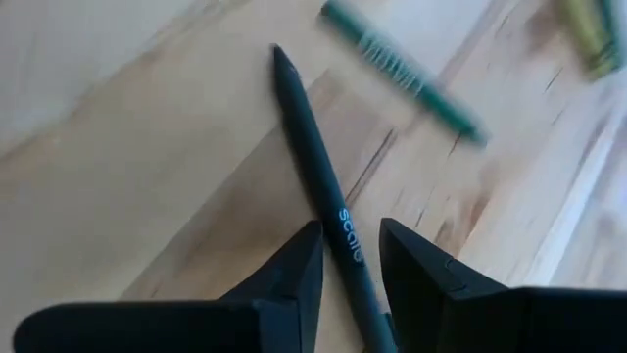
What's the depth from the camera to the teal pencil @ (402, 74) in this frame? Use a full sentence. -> Seen from the camera, the teal pencil @ (402, 74) lies at a depth of 139 mm.
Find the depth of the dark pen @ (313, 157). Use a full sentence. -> The dark pen @ (313, 157) lies at roughly 113 mm from the camera.
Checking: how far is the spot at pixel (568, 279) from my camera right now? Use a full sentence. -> Along the camera's viewing axis, the spot at pixel (568, 279) is 144 mm out.
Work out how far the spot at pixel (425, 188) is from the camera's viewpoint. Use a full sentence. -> The spot at pixel (425, 188) has a depth from the camera of 133 mm.
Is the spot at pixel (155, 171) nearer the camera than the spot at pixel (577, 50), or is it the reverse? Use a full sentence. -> Comparing the spot at pixel (155, 171) and the spot at pixel (577, 50), the smaller distance from the camera belongs to the spot at pixel (155, 171).
